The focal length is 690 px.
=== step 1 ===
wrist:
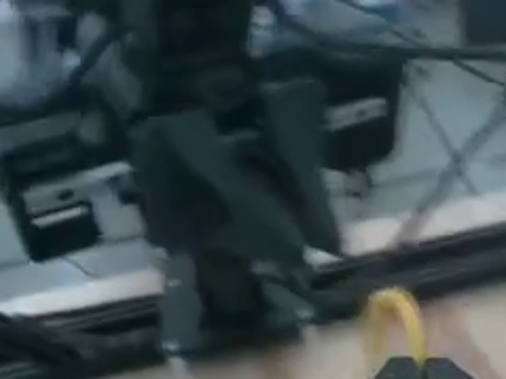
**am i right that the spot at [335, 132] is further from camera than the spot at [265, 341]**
Nope

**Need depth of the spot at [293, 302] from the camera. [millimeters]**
559mm

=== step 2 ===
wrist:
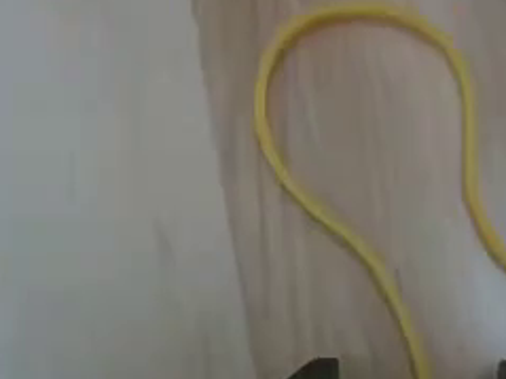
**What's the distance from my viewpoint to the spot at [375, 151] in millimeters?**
113mm

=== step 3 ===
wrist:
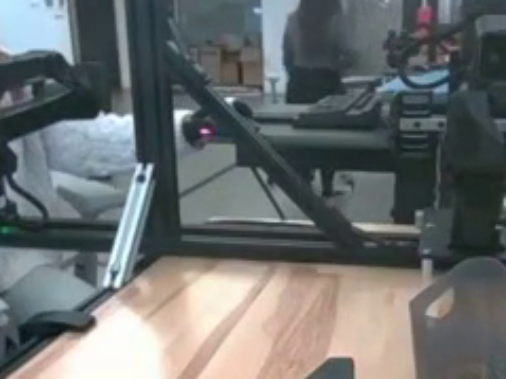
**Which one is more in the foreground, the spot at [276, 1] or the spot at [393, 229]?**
The spot at [393, 229]

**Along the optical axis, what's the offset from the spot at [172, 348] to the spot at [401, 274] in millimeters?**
155mm

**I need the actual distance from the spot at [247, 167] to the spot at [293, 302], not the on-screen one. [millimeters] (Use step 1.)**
266mm

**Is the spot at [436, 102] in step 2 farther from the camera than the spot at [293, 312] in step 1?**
Nope

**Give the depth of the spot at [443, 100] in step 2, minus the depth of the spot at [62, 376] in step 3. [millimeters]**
-418mm

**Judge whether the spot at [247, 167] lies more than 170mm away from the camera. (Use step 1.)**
Yep

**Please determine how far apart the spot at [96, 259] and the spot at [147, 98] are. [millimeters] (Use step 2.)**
28mm

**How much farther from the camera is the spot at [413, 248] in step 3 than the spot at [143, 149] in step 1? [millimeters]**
461mm

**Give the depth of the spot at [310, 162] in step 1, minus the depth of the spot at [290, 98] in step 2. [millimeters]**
164mm

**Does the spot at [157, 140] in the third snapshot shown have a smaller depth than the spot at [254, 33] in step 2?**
Nope

